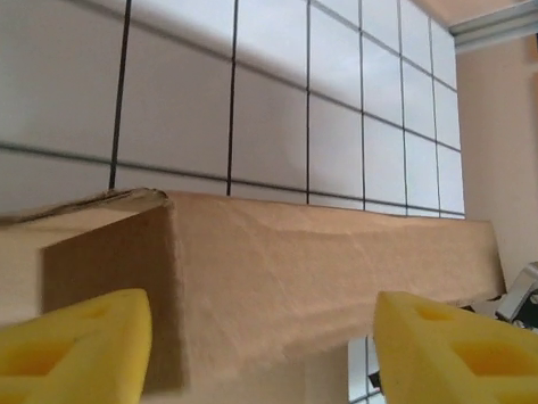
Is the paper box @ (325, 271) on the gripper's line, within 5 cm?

yep

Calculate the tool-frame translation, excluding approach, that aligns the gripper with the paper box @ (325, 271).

right by 2.2 cm, down by 3.1 cm

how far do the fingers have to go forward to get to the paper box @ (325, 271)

4.7 cm

